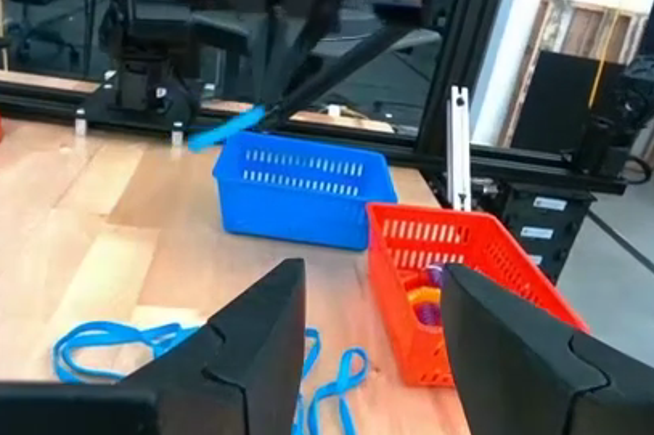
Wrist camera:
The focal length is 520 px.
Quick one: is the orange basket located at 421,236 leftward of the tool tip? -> No.
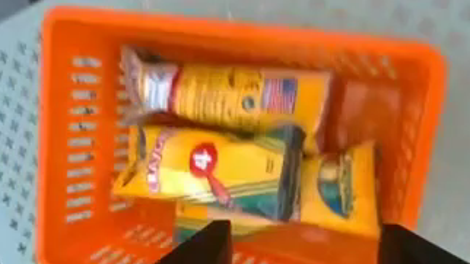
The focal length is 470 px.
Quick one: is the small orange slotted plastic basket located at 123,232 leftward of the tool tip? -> Yes.
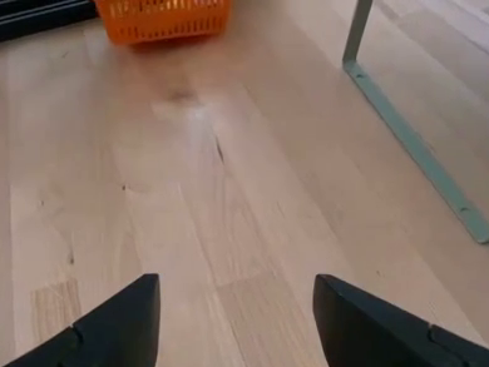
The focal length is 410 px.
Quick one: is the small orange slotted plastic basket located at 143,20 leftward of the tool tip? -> Yes.
